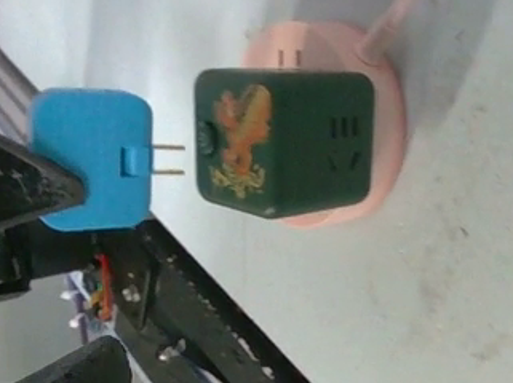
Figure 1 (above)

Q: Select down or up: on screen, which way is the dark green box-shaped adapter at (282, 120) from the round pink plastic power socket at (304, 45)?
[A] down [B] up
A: A
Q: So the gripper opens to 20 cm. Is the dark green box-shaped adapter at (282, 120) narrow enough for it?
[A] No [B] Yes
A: B
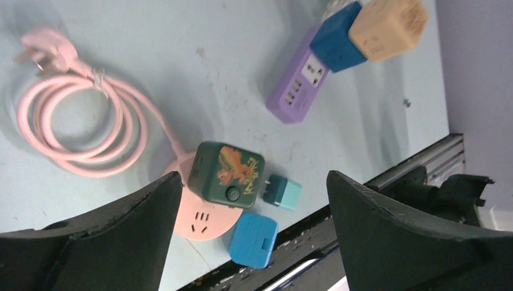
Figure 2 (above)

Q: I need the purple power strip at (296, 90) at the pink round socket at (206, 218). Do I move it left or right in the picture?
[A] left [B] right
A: A
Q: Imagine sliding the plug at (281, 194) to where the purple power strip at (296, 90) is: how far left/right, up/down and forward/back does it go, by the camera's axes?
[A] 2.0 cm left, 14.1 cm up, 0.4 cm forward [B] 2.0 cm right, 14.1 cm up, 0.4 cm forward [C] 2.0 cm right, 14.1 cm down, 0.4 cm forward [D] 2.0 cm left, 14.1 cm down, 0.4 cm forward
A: B
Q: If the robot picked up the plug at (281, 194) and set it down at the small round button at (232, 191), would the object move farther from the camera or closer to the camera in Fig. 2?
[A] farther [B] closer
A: B
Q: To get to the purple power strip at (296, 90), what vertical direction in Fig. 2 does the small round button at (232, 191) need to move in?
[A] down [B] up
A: B
